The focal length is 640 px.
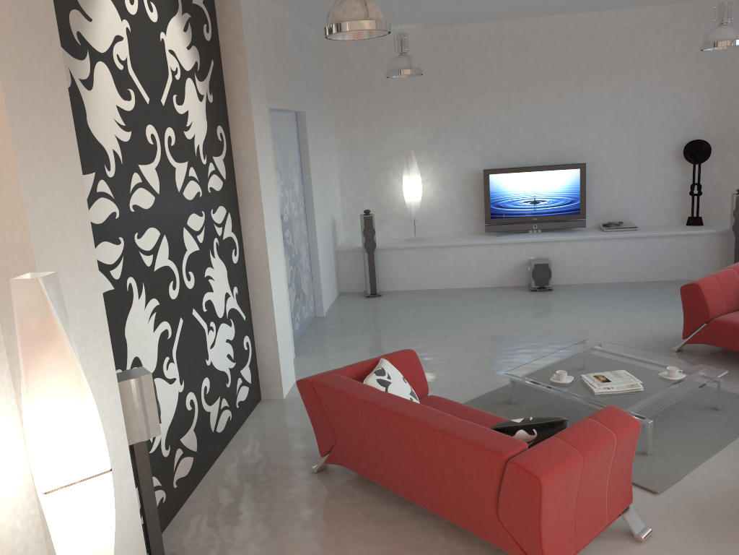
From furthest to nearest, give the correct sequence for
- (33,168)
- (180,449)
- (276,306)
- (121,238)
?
1. (276,306)
2. (180,449)
3. (121,238)
4. (33,168)

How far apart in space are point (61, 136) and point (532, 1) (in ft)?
20.5

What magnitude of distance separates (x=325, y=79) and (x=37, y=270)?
267 inches

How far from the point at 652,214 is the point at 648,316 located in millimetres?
2403

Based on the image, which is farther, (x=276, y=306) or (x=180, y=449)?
(x=276, y=306)

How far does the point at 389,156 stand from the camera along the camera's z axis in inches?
361

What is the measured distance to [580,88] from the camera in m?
8.60

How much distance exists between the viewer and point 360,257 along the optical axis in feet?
29.3

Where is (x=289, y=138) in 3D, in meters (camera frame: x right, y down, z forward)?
(-0.89, -1.54, 7.08)

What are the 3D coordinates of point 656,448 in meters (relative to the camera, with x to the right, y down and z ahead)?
(1.89, 1.13, 4.22)

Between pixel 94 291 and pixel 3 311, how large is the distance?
1.26 feet

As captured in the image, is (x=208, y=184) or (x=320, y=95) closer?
(x=208, y=184)

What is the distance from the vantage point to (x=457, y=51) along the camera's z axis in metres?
8.71

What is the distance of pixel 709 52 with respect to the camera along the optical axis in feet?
27.2

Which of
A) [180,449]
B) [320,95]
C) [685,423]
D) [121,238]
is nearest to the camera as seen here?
[121,238]

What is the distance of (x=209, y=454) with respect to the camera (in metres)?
4.41

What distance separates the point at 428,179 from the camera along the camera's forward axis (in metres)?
9.16

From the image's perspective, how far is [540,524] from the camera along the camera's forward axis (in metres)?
2.81

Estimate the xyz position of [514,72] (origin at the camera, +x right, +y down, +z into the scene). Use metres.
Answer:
(1.97, -2.77, 8.67)

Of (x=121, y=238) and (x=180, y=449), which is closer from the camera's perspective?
(x=121, y=238)

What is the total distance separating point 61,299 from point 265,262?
303 centimetres

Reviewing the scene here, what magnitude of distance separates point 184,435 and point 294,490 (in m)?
0.78

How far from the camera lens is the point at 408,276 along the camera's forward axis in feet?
29.2
